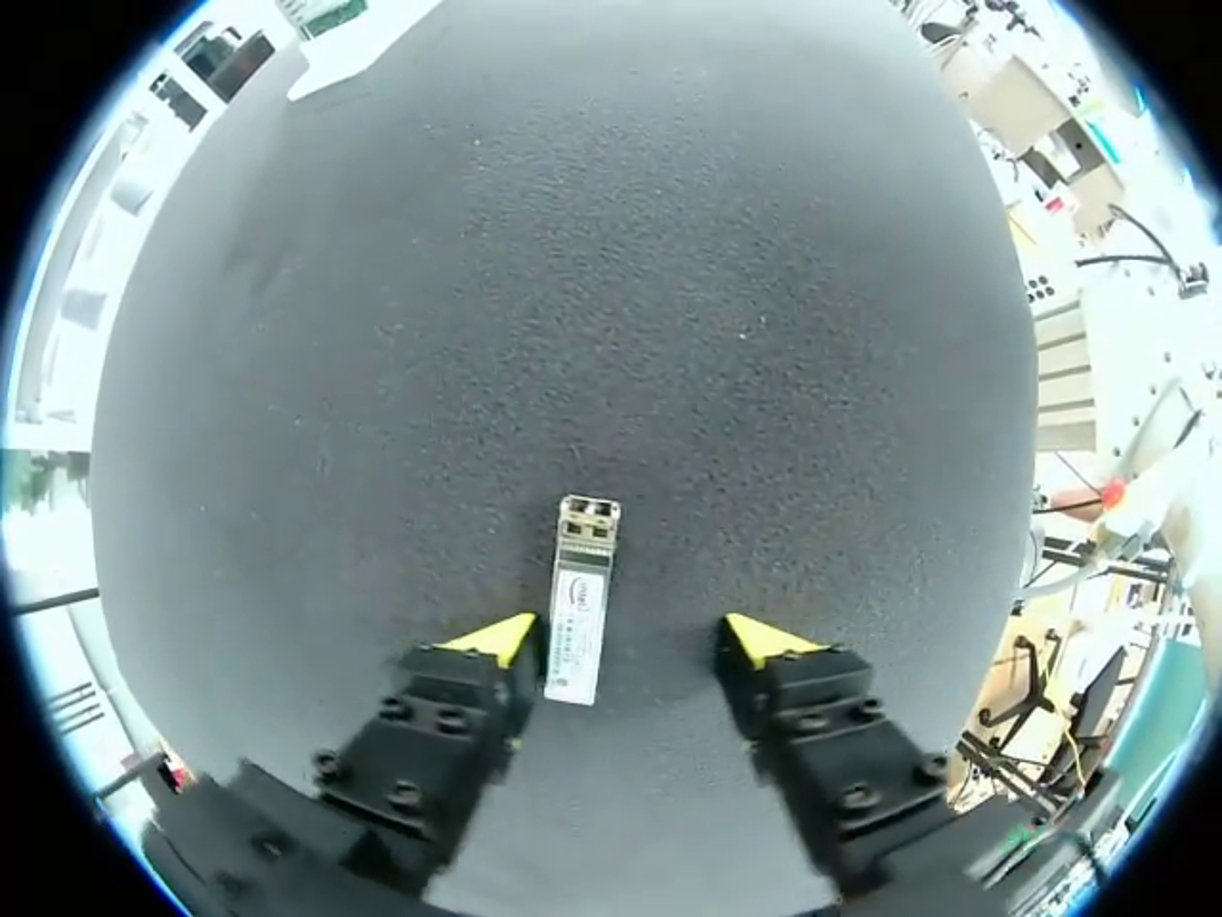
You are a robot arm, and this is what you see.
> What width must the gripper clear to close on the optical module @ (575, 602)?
From the image, the width of the optical module @ (575, 602) is estimated at 1.4 centimeters.
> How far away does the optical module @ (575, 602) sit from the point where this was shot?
The optical module @ (575, 602) is at a depth of 9.2 centimeters.
